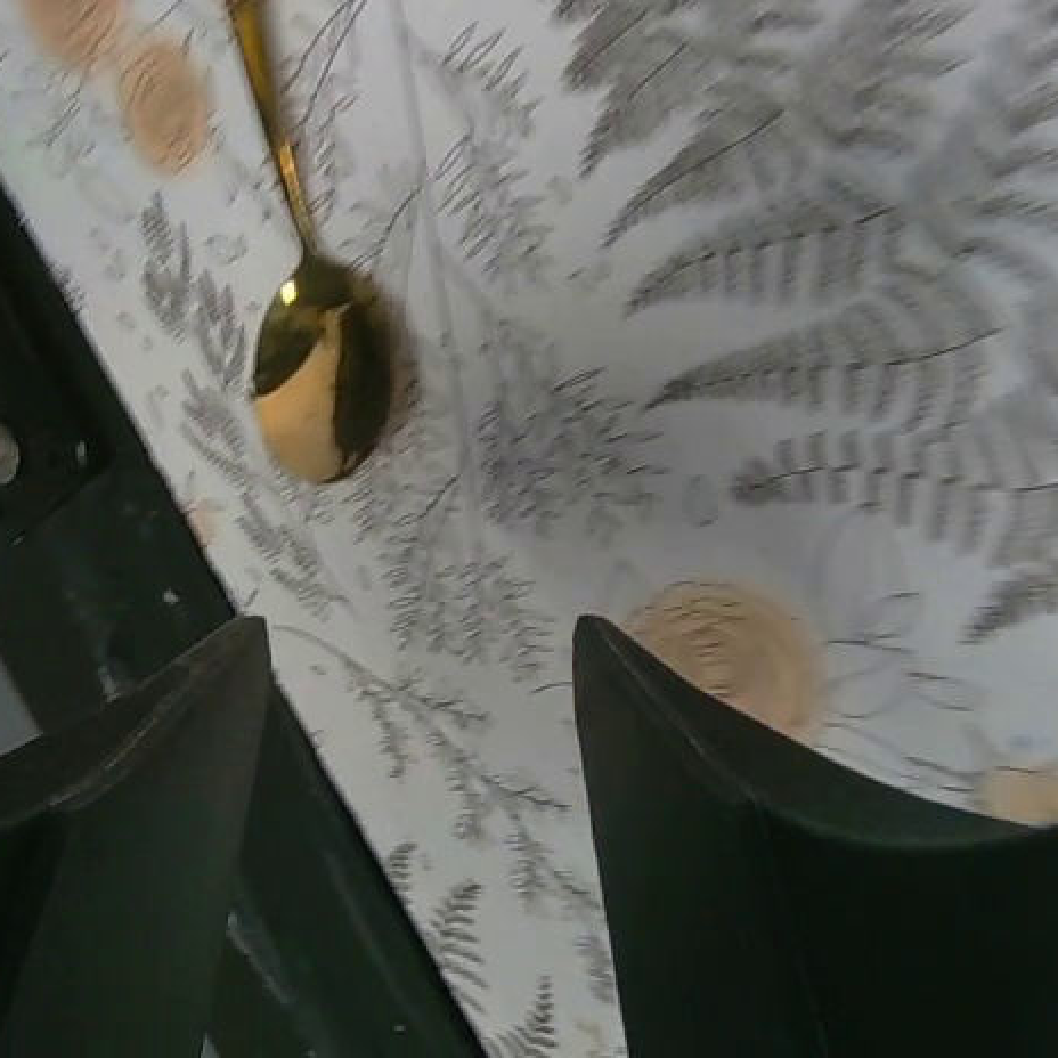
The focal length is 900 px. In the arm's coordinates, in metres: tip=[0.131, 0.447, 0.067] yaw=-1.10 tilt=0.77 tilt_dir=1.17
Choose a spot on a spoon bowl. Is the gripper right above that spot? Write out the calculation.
Spoon bowl: at (318, 375)
Going straight down, the gripper lands at: (544, 552)
Error right in the image: about -0.047 m
Error up in the image: about 0.035 m
Image right, in the arm's axes = (cos(yaw), sin(yaw)) = (cos(-1.10), sin(-1.10)) = (0.454, -0.891)
Image up, in the arm's axes = (-sin(yaw), cos(yaw)) = (0.891, 0.454)
Move = error right * image right + error up * image up = -0.047 * (0.454, -0.891) + 0.035 * (0.891, 0.454) = (0.010, 0.058) m
Goal = tip + move = (0.131, 0.447) + (0.010, 0.058) = (0.141, 0.505) m
Distance to move = sqrt(0.010^2 + 0.058^2) = 0.059 m
Lined up (within 0.02 m)? 0.059 >= 0.02, so no
